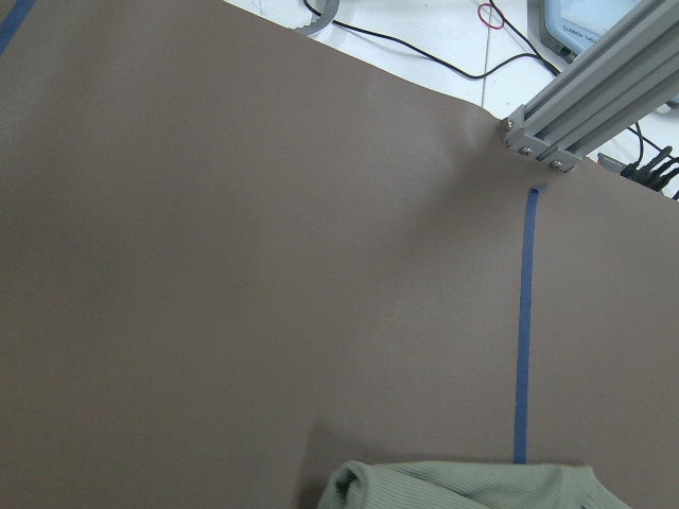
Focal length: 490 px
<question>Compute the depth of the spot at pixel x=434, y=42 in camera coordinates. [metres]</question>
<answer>0.602 m</answer>
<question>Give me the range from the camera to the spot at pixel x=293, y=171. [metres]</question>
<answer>0.347 m</answer>
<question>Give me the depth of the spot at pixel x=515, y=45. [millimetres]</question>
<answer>650 mm</answer>
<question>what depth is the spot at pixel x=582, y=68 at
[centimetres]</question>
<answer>35.5 cm</answer>
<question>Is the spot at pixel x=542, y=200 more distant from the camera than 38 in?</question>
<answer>no</answer>
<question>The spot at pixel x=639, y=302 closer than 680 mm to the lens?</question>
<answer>yes</answer>
